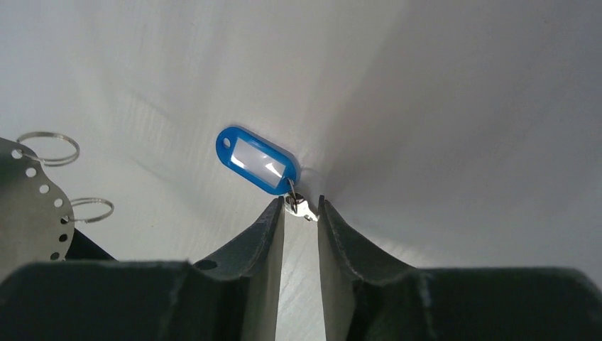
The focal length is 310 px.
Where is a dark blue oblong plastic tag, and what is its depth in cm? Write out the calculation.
Pixel: (264, 163)
Endpoints: (244, 178), (268, 141)
Apparent span = √((268 - 244)² + (178 - 141)²) = 44 px
True span ≈ 2.4 cm
Depth = focal length × true span / apparent span = 310 × 2.4 / 44 = 16.9 cm
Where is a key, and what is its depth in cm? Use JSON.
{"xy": [297, 206], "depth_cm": 15.8}
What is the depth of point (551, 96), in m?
0.110
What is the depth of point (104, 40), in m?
0.177
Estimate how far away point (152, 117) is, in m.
0.179
